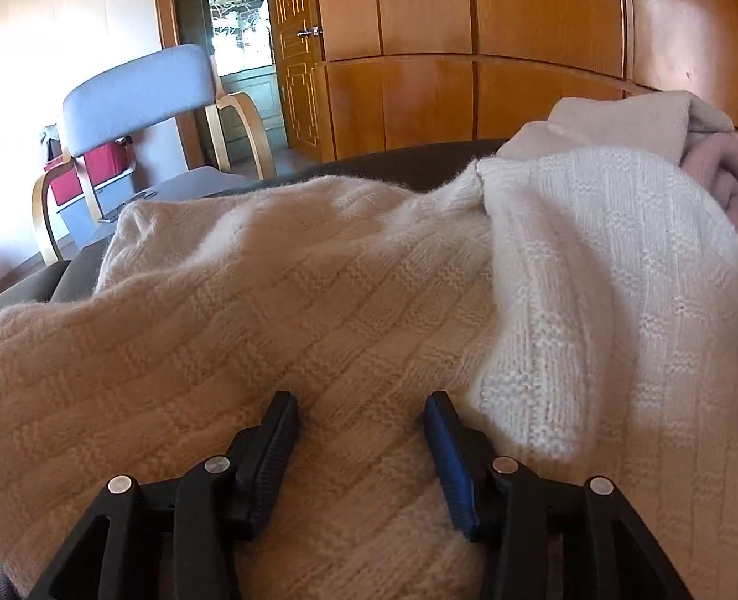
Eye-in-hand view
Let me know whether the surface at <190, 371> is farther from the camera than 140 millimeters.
No
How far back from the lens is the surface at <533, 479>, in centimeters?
6.2 centimeters
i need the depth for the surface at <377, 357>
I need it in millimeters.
119 millimeters
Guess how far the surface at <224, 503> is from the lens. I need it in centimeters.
5.8 centimeters
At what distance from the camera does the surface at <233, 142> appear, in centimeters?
271.9 centimeters
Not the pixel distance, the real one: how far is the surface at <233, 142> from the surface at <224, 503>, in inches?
128.9 inches
